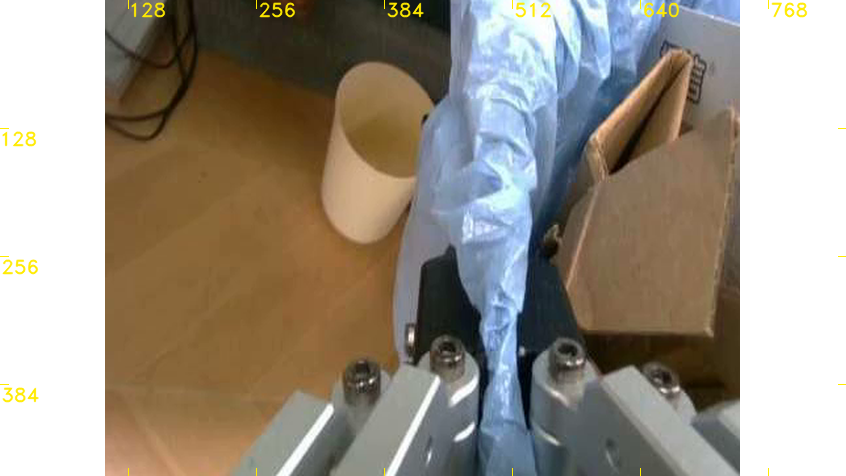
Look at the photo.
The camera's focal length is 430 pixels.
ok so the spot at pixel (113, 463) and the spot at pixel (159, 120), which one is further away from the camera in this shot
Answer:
spot at pixel (159, 120)
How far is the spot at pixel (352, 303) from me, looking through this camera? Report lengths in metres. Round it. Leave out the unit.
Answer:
0.95
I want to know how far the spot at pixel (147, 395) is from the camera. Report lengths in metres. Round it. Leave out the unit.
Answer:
0.75
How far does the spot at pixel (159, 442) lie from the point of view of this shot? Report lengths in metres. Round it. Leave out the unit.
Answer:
0.73
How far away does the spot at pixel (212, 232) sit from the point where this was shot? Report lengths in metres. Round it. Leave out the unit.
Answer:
0.88
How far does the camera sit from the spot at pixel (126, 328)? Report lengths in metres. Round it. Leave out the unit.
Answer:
0.77
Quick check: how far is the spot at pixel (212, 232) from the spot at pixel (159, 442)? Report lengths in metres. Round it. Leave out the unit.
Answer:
0.31
